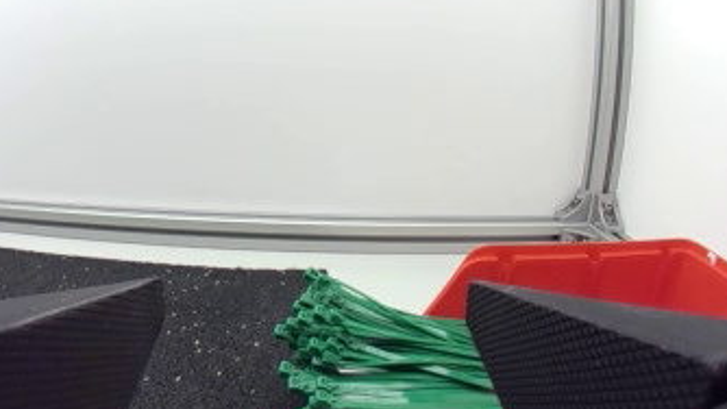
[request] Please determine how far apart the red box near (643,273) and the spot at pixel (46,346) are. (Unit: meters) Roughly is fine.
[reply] Roughly 0.38 m.
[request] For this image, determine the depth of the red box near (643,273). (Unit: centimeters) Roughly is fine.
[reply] The depth is 33 cm.
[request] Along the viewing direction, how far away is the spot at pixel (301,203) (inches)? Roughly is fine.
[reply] Roughly 25 in from the viewpoint.
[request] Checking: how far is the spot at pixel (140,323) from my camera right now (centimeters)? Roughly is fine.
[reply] About 10 cm.
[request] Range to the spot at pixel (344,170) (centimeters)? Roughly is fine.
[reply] Maybe 64 cm.
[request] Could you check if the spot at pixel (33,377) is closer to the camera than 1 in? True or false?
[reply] False
